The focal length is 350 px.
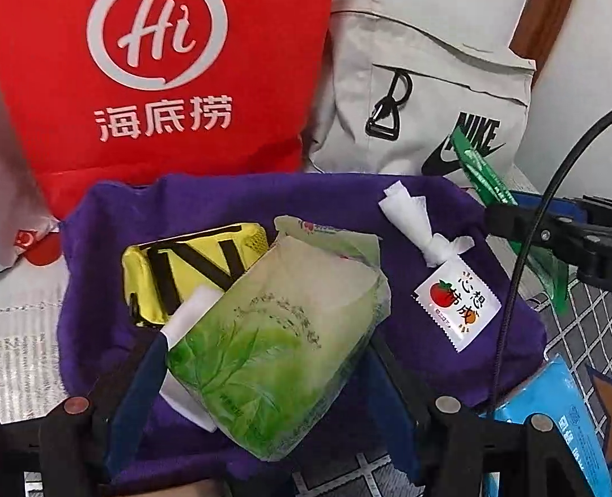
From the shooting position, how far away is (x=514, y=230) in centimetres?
16.0

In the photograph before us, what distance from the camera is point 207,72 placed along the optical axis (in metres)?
0.198

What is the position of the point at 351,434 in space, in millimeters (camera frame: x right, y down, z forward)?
(28, 105, 177)

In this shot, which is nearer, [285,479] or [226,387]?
[226,387]

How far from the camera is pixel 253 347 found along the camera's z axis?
0.330ft

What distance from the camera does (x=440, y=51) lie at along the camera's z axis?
27.7 centimetres

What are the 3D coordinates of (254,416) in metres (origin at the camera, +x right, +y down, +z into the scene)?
(-0.014, 0.049, 0.093)

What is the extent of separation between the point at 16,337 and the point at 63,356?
0.074 m

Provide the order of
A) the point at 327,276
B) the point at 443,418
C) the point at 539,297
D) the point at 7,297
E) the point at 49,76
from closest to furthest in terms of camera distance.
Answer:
the point at 443,418 < the point at 327,276 < the point at 49,76 < the point at 7,297 < the point at 539,297

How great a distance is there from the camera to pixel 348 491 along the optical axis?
0.582 ft

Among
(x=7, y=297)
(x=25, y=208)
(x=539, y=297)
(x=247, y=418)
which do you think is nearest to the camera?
(x=247, y=418)

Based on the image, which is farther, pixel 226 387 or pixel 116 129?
pixel 116 129

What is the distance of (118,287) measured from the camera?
21.6 centimetres

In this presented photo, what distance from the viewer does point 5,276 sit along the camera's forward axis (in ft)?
0.661

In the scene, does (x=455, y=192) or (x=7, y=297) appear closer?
(x=7, y=297)

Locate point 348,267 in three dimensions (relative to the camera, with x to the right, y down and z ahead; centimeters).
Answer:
(1.4, 0.6, 11.7)

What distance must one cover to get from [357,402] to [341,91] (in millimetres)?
248

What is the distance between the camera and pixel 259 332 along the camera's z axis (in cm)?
10.3

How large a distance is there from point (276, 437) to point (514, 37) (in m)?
0.706

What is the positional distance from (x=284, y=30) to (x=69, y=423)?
0.753 ft

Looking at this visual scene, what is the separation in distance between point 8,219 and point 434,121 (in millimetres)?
382

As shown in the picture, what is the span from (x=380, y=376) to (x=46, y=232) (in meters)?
0.282

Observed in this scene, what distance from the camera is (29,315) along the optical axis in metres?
0.192
